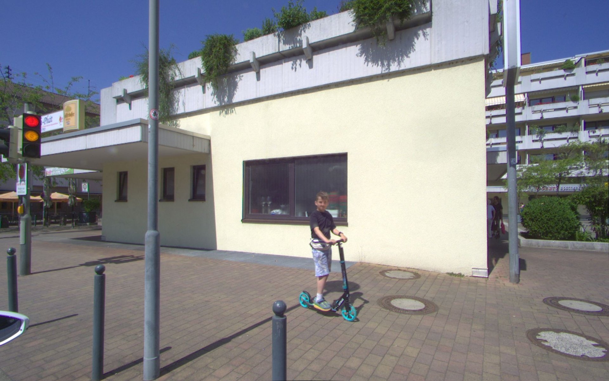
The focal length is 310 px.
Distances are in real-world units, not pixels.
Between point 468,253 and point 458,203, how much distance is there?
0.90m

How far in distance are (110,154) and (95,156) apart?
2.82 feet

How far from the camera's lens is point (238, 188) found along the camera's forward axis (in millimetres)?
8321

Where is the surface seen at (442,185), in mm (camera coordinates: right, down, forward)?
(2636, -203, 5983)

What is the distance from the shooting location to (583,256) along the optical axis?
28.0 ft

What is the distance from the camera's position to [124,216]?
34.8 feet

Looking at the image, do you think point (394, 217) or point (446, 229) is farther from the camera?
point (394, 217)

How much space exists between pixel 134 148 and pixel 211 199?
235 centimetres

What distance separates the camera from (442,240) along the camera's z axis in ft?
19.6

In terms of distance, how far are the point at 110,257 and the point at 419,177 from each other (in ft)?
24.3

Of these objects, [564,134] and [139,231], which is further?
[564,134]

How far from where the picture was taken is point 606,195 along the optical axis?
9.35m

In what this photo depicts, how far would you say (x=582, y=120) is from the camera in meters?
28.7

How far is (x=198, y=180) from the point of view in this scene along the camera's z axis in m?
9.29

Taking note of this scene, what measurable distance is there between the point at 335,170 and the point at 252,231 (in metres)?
2.68

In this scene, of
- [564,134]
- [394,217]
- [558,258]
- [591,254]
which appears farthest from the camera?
[564,134]

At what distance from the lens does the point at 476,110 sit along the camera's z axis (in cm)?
575

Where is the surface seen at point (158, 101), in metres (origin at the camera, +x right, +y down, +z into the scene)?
(-1.21, -0.75, 2.57)

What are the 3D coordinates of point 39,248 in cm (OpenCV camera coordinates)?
(-770, 146, 903)

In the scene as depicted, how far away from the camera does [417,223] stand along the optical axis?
6.18 metres

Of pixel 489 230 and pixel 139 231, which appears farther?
pixel 139 231

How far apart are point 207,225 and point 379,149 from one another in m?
5.18

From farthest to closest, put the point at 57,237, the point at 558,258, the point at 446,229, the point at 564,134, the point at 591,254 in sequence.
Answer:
1. the point at 564,134
2. the point at 57,237
3. the point at 591,254
4. the point at 558,258
5. the point at 446,229
